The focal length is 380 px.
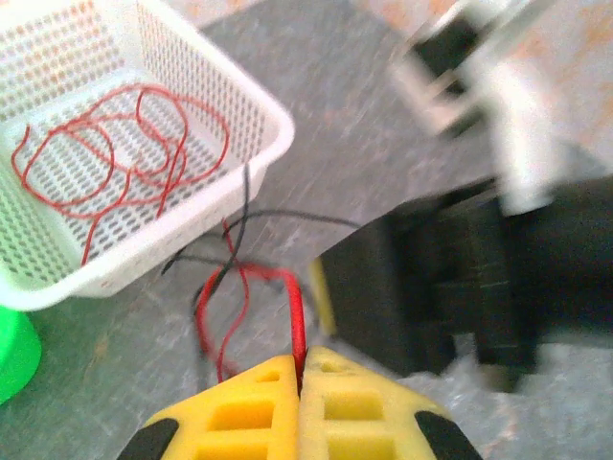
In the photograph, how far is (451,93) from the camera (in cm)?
12.7

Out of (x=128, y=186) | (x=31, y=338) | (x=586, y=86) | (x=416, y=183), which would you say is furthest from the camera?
(x=586, y=86)

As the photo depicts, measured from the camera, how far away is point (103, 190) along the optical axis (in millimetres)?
414

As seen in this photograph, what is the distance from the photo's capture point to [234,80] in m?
0.36

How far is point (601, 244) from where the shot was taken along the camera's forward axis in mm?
105

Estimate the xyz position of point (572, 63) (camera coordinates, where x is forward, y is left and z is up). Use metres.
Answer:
(0.474, -0.343, 0.212)

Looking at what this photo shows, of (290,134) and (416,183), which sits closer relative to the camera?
(290,134)

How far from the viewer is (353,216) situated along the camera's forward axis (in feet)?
1.34

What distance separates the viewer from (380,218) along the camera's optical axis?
13.0 centimetres

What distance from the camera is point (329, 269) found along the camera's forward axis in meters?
0.15

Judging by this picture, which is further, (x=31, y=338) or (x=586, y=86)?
(x=586, y=86)

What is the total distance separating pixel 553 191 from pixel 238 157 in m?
0.34

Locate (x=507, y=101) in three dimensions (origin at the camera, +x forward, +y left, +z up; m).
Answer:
(0.119, -0.065, 0.041)

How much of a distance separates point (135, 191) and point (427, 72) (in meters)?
0.36

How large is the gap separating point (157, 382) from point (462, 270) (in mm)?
300

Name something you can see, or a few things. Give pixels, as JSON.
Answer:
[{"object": "red cable", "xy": [297, 307]}]

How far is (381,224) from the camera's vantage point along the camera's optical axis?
12.9 centimetres

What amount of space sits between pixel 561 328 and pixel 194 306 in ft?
1.01
